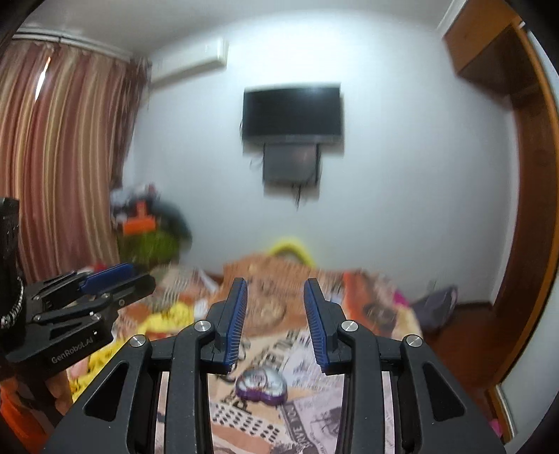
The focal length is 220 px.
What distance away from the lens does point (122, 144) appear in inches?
65.16

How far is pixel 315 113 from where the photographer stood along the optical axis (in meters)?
1.355

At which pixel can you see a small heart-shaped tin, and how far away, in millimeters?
(261,386), 344 millimeters

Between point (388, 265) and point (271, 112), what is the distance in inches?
56.39

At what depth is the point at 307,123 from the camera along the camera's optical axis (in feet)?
4.540

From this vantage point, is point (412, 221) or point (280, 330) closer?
point (280, 330)

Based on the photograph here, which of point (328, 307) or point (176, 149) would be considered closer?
point (328, 307)

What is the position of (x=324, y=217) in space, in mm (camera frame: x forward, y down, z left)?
(1553, -69, -322)

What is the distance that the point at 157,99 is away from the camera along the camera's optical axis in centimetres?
168.4

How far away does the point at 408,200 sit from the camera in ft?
4.507

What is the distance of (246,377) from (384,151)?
1.530 meters

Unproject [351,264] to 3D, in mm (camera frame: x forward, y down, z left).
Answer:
(1573, 283, -549)

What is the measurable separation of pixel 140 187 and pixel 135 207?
299mm

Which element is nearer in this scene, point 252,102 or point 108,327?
point 108,327

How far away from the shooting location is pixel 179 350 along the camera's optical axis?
0.061 metres

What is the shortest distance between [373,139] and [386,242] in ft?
2.479

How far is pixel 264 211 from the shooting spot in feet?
5.415

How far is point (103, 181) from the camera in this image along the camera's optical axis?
1.443m
